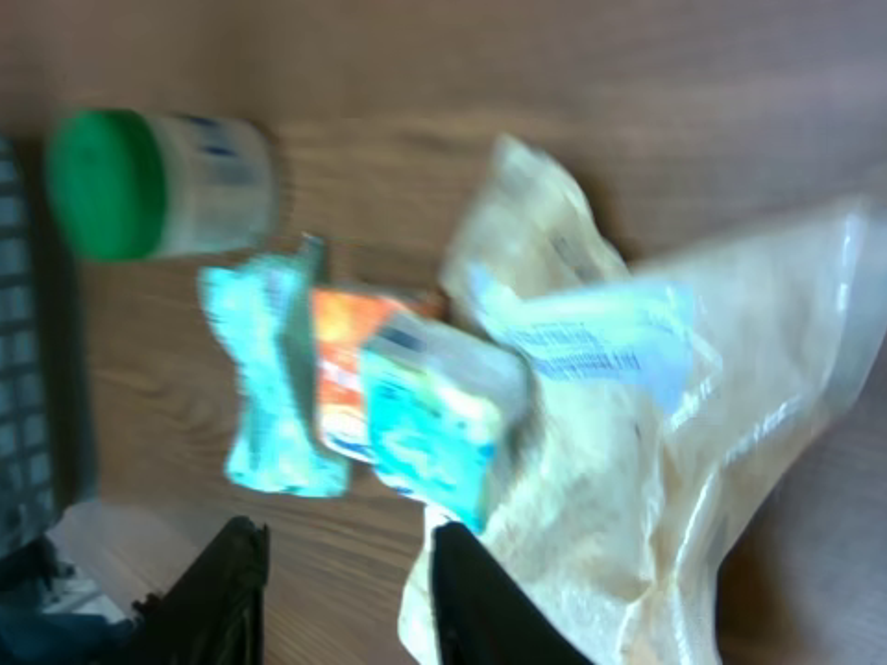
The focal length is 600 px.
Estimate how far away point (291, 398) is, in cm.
27.4
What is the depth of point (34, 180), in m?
0.45
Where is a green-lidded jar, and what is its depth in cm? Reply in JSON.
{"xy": [159, 178], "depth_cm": 24.9}
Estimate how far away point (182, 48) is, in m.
0.34
